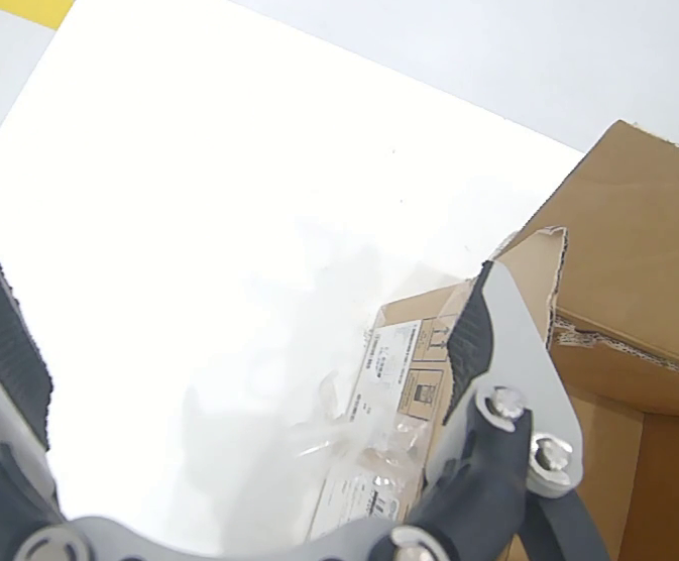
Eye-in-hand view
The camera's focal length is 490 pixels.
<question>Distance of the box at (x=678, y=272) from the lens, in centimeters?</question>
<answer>32.0 cm</answer>
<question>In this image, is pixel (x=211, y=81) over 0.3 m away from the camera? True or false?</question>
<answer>true</answer>
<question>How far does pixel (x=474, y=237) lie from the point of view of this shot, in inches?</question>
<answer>20.9 in</answer>
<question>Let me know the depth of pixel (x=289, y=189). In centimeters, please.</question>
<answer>47.6 cm</answer>
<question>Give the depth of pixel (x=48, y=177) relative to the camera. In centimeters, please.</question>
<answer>40.2 cm</answer>
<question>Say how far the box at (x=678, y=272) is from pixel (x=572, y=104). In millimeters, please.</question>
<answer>1285 mm</answer>
